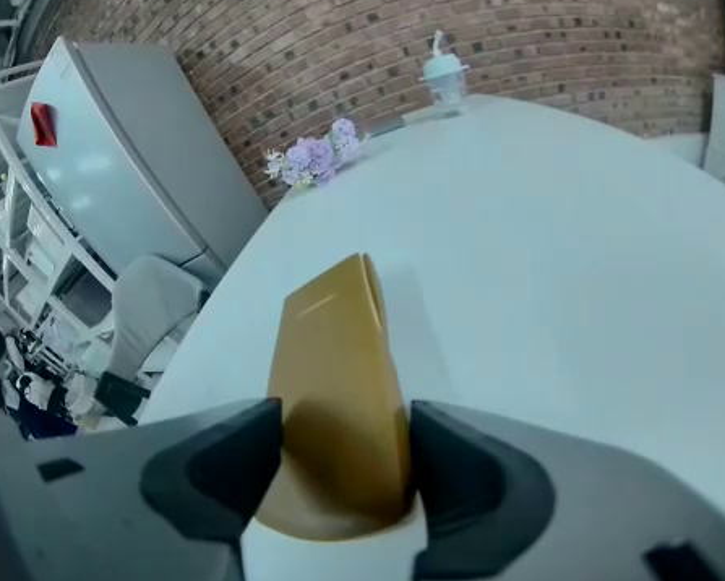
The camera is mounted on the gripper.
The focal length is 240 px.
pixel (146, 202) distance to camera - 56.1 centimetres
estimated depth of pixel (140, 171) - 50.2 centimetres
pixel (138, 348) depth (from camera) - 67.4 centimetres
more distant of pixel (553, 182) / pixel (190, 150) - pixel (190, 150)
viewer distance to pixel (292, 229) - 34.5 centimetres
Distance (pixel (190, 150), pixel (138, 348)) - 75.4 centimetres
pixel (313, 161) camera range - 41.7 centimetres
